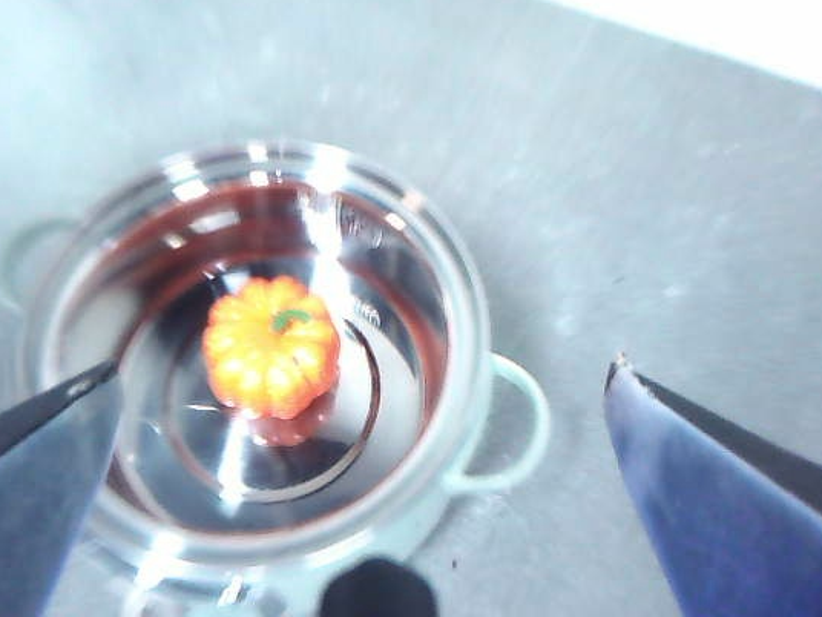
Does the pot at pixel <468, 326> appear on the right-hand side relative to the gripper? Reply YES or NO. YES
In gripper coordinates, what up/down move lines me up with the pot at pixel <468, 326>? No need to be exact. Shift 9 cm down.
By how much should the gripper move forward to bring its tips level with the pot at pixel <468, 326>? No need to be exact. That'd be 20 cm.
